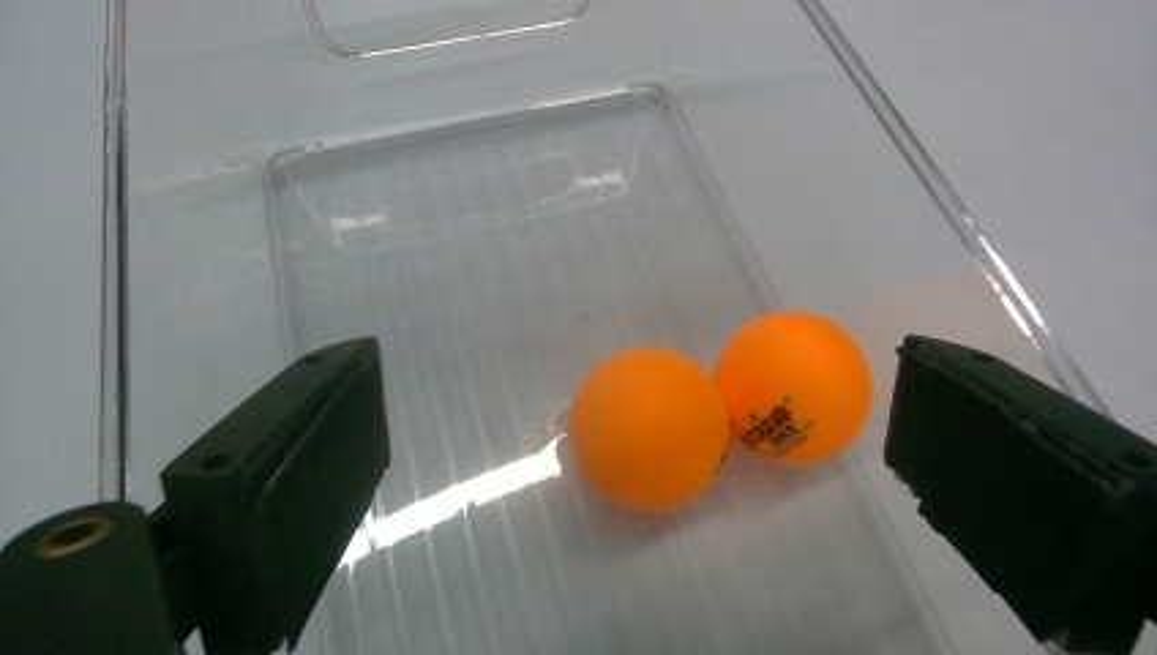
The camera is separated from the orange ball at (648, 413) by 5.4 inches.
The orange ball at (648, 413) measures 1.5 inches across.
